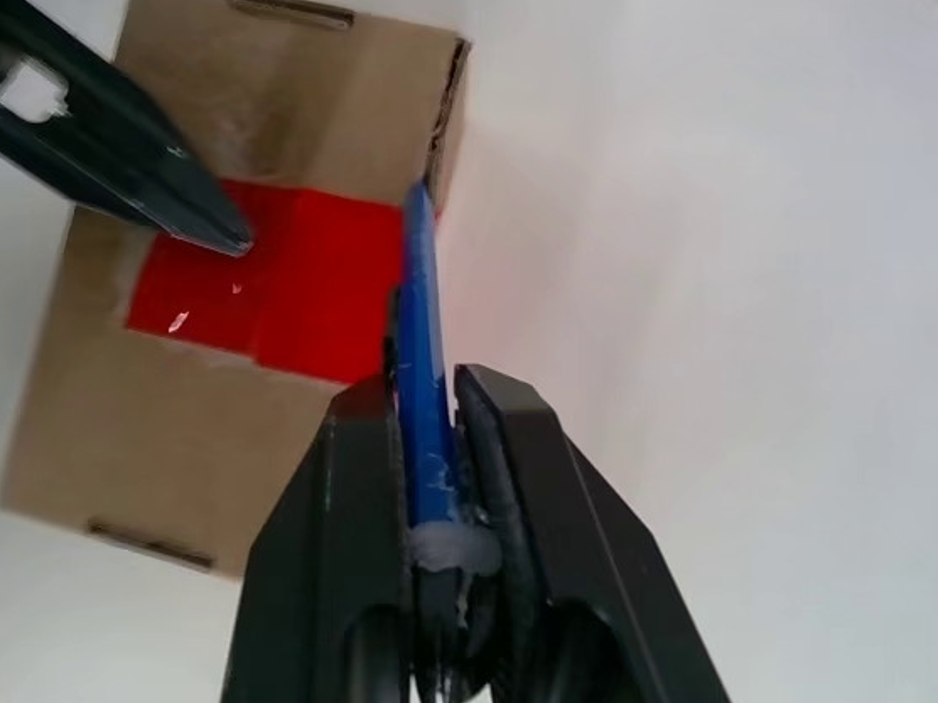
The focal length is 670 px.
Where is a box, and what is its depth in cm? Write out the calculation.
Pixel: (156, 444)
Edge pixels: (165, 555), (313, 3)
Size in pixels = sqrt((313 - 165)**2 + (555 - 3)**2) = 571 px
Actual size ~ 13.9 cm
Distance = focal length * actual size / size in pixels = 670 * 13.9 / 571 = 16.3 cm
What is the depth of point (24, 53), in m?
0.142
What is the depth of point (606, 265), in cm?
21.5
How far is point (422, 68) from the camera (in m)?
0.163
